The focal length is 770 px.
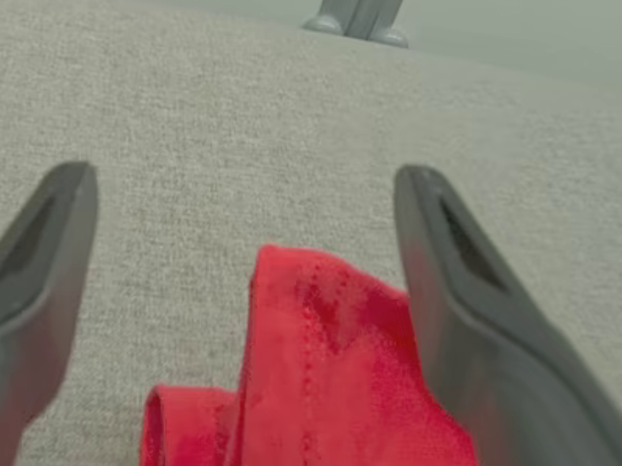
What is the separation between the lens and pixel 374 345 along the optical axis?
0.500 ft

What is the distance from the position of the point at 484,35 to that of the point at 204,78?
19.64 inches

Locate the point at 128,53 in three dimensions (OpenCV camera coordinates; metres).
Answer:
(-0.077, -0.075, 0.309)

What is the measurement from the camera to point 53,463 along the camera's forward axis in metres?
0.17

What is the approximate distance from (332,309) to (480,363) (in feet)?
0.21

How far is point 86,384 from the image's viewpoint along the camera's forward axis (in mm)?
189

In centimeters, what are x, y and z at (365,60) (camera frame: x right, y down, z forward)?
(2.7, -8.7, 38.1)

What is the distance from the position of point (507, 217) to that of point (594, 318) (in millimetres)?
48

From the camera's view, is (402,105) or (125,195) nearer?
(125,195)

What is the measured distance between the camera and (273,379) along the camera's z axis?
13.8 centimetres

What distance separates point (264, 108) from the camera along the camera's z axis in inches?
11.98

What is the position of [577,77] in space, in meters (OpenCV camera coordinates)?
(0.268, -0.160, 0.795)

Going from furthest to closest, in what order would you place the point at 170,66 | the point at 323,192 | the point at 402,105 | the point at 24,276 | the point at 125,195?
the point at 402,105, the point at 170,66, the point at 323,192, the point at 125,195, the point at 24,276

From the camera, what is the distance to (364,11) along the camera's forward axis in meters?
0.71

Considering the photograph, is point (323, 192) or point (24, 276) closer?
point (24, 276)

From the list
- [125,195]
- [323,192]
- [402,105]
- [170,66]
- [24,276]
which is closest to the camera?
[24,276]

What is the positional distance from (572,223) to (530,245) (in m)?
0.03

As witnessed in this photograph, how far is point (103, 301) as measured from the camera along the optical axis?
0.21 m

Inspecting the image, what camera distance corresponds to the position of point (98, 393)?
0.617 feet

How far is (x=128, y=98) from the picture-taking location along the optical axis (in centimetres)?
28.0

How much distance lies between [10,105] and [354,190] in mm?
127

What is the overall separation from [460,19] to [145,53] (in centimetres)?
48.2
